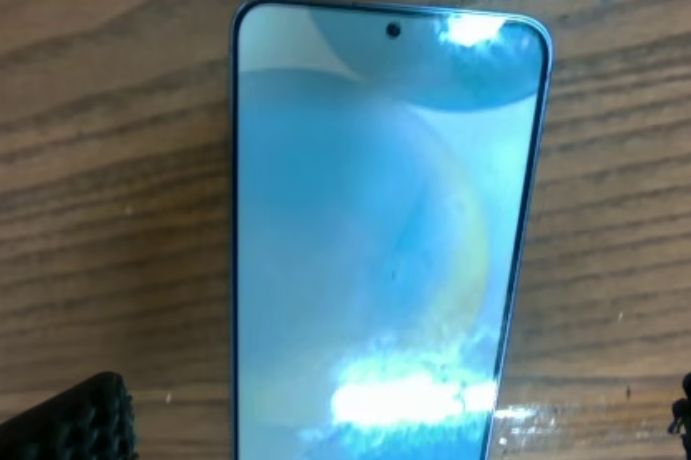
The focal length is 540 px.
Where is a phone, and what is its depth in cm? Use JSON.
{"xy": [389, 93], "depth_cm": 12.9}
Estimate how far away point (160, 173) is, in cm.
14.3
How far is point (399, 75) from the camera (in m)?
0.128
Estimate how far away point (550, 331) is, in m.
0.159
